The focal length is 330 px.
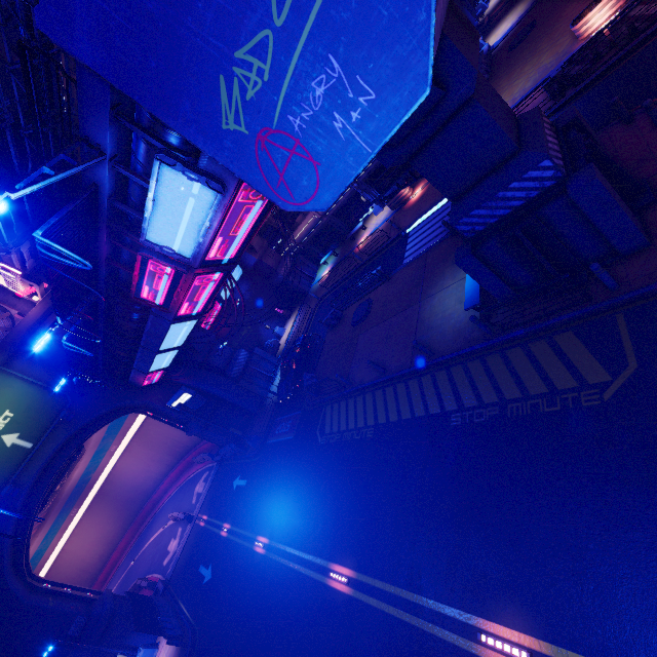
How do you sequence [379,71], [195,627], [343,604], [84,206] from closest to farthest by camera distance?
[379,71], [84,206], [343,604], [195,627]

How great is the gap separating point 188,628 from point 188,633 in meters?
0.34

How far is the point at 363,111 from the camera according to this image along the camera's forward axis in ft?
18.8

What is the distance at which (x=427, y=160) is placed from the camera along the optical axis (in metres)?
9.20

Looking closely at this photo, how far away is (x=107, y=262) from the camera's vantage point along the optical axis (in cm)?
1230

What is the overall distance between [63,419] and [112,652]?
1487cm

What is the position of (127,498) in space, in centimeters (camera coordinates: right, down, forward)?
(-2789, 2361, 4566)

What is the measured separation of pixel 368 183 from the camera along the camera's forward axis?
2944cm

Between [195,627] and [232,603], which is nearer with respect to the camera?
[232,603]

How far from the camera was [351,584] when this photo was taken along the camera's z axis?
11180 millimetres

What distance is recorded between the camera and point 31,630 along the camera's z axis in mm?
19438

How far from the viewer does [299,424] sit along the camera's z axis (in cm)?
2123

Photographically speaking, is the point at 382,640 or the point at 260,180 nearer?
the point at 260,180

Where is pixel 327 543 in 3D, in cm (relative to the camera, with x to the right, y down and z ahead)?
(-2, 864, 1320)

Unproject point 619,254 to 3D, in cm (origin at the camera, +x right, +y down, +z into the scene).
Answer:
(795, -203, 897)

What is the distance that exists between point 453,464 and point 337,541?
5.96 meters

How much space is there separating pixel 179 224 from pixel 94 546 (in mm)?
59145

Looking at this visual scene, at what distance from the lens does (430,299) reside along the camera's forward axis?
51.7 ft

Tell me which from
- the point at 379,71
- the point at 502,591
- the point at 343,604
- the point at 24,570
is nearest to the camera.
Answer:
the point at 379,71

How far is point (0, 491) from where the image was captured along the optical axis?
20.3 meters

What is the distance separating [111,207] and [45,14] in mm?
4895

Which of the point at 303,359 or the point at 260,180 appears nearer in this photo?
the point at 260,180

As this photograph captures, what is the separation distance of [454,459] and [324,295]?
22333 millimetres
